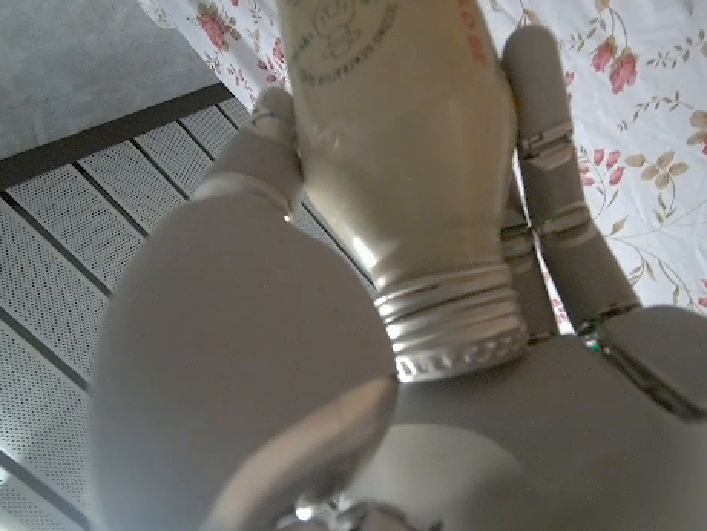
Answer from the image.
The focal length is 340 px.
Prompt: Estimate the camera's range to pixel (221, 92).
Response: Somewhere near 64.3 inches.

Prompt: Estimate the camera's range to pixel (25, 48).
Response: Somewhere near 37.7 inches.

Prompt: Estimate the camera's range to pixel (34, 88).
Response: Somewhere near 41.6 inches.

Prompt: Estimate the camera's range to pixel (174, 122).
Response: Somewhere near 58.3 inches.

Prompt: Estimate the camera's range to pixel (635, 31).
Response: Somewhere near 14.2 inches.

